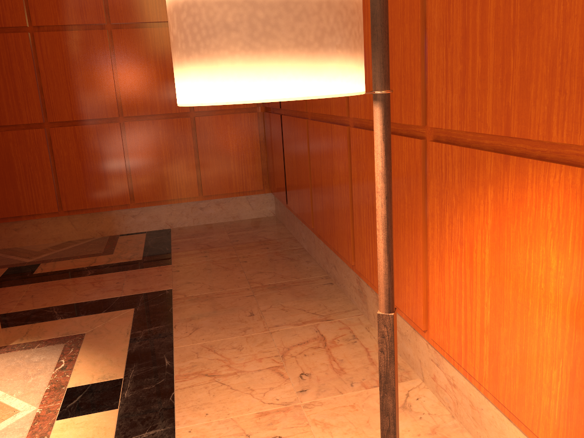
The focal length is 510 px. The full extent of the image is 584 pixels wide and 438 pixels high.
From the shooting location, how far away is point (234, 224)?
192 inches

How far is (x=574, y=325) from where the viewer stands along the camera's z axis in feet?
3.91

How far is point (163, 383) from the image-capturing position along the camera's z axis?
2.27 metres

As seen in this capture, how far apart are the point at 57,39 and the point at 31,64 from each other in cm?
30

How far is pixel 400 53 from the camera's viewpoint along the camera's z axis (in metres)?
1.90

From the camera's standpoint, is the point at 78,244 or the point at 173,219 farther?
the point at 173,219

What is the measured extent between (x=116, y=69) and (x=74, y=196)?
47.2 inches

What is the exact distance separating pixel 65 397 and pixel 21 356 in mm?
555

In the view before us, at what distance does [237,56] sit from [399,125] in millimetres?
1462

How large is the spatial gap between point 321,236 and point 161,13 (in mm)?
2582

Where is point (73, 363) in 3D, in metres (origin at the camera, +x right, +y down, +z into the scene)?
(-1.08, 0.81, 2.49)

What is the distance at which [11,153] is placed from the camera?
439 cm

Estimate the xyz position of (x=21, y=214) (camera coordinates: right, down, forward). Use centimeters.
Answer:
(-241, 14, 450)

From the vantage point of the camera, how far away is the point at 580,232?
1139 mm

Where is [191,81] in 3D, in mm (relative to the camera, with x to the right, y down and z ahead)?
(-141, -165, 708)

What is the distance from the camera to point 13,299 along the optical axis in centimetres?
335

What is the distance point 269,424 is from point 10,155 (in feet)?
11.9

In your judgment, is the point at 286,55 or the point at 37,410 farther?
the point at 37,410

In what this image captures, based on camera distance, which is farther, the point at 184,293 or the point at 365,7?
the point at 184,293

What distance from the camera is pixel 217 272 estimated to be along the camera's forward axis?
3.60m

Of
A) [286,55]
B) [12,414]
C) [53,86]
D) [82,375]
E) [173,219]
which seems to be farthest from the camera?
[173,219]

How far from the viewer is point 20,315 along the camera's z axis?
309cm

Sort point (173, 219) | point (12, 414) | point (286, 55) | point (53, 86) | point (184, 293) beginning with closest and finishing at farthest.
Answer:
1. point (286, 55)
2. point (12, 414)
3. point (184, 293)
4. point (53, 86)
5. point (173, 219)
